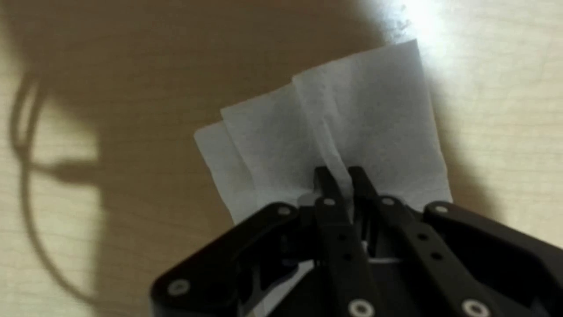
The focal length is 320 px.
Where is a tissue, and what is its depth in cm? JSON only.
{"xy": [387, 132], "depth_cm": 16.5}
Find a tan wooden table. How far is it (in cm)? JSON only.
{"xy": [506, 110], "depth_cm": 16.9}
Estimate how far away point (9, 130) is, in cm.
17.9
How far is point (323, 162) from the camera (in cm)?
16.4
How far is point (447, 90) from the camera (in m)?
0.168
